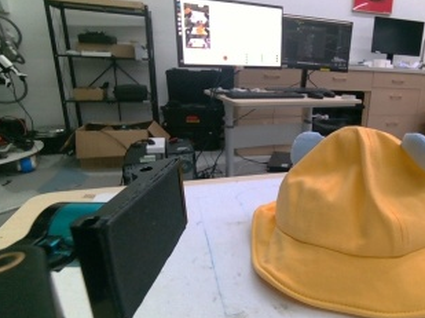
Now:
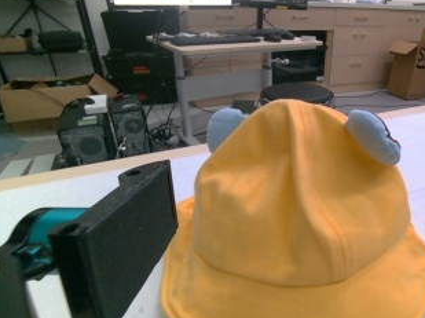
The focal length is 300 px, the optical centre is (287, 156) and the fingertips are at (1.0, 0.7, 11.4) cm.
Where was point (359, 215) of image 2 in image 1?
[413, 210]
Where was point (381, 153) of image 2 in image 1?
out of view
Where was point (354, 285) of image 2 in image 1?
[409, 262]
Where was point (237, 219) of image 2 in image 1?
[320, 205]
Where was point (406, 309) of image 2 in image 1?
out of view
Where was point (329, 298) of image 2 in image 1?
[390, 268]
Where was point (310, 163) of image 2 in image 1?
[375, 169]
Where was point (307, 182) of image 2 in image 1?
[374, 181]
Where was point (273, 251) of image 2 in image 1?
[347, 229]
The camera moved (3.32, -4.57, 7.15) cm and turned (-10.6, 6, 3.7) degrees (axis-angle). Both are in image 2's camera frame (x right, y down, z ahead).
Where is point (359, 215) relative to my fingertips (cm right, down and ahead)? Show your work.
Same point in image 1: (413, 210)
Lens distortion: small
With the camera's turn undone = (413, 210) rotated by (10.6, -6, -3.7) degrees = (377, 146)
Disparity in y = 146 - 215 = -69 px
Pixels from centre = 146 - 156 = -10 px
Depth = (focal length * move down - pixels from centre * move ahead) / disparity = (300 * (-4.57) - (-10) * 7.15) / (-69) = (-1371 - (-71.5)) / (-69) = -1299.5 / (-69) = 18.8 cm
Right of the camera = (x - centre x) * depth / focal length = (359 - 287) * 18.8 / 300 = 4.5 cm
Down from the camera = (y - centre y) * depth / focal length = (215 - 156) * 18.8 / 300 = 3.7 cm
From the fingertips = (right, down, depth) - fingertips = (4.5, 3.7, 18.8) - (1.0, 0.7, 11.4) = (3.5, 3.0, 7.4) cm
Would closing now pinch that exact spot? no
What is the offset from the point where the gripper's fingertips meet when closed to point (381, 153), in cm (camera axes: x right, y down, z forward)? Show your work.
Same point in image 1: out of view, so can't triangulate
Depth by eye ≈ 18.7 cm
Right of the camera = (x - centre x) * depth / focal length = (381 - 287) * 18.7 / 300 = 5.9 cm
Down from the camera = (y - centre y) * depth / focal length = (153 - 156) * 18.7 / 300 = -0.2 cm
From the fingertips = (right, down, depth) - fingertips = (5.9, -0.2, 18.7) - (1.0, 0.7, 11.4) = (4.9, -0.9, 7.3) cm
Would closing now pinch that exact spot? no
